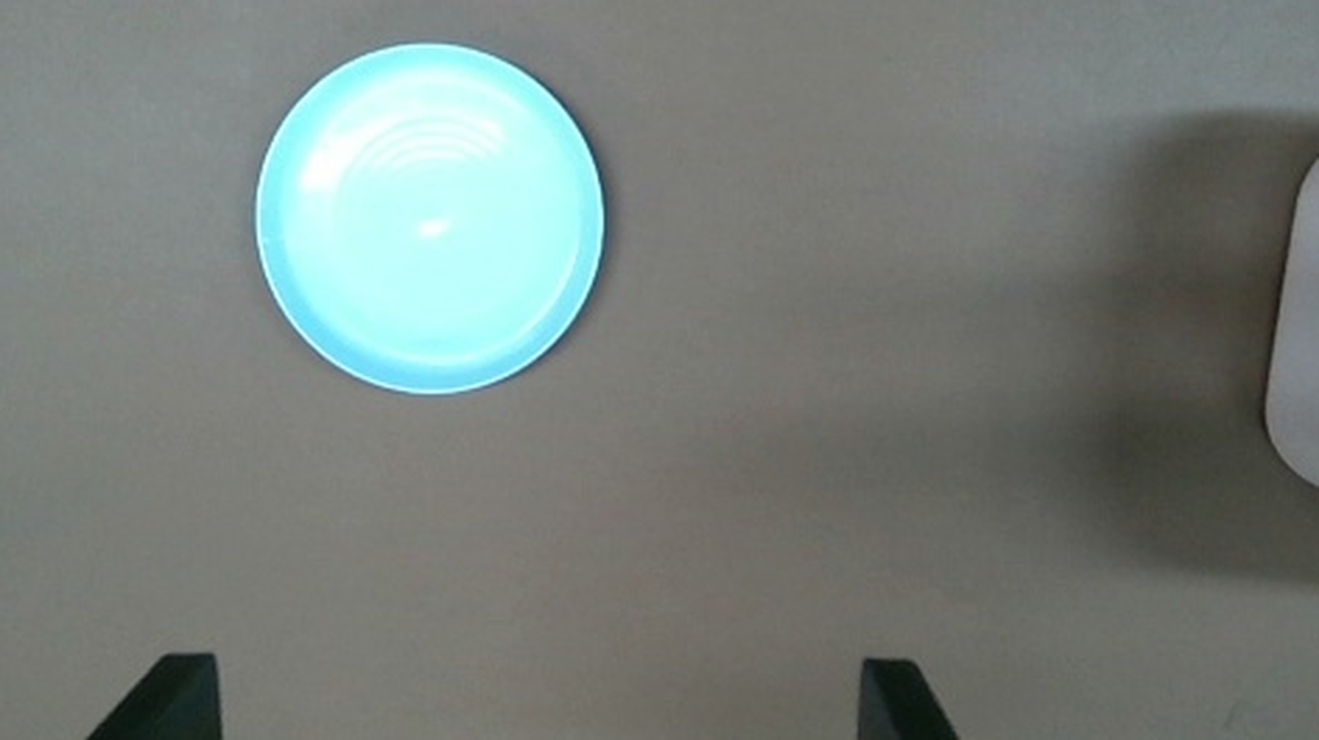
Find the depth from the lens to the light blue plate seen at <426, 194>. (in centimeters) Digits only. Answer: 58.6
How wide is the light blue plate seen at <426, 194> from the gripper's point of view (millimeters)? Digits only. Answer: 186
